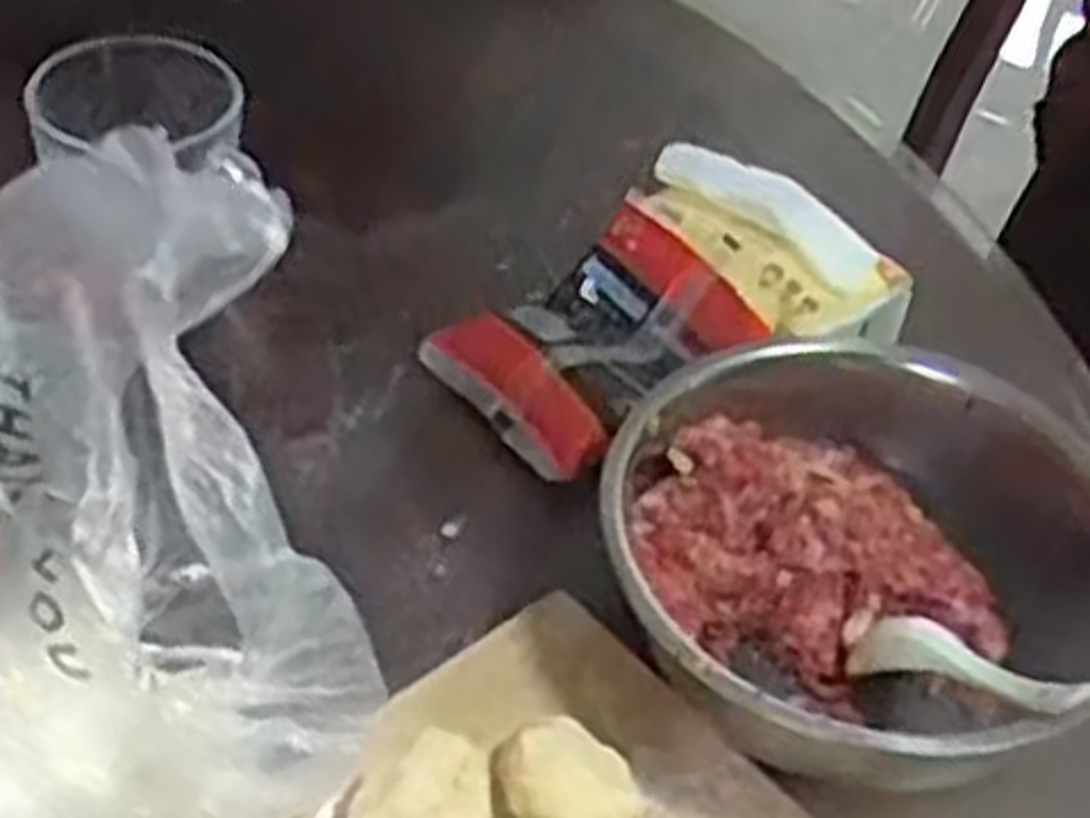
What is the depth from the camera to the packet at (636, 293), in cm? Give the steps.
Opposite edges: (515, 456), (827, 206)
Real size across the line of sight ≈ 20.3 cm
Size in pixels = √((827 - 515)² + (456 - 206)²) = 400 px
Focal length ≈ 1570 px
Distance = focal length × real size / size in pixels = 1570 × 20.3 / 400 = 79.7 cm
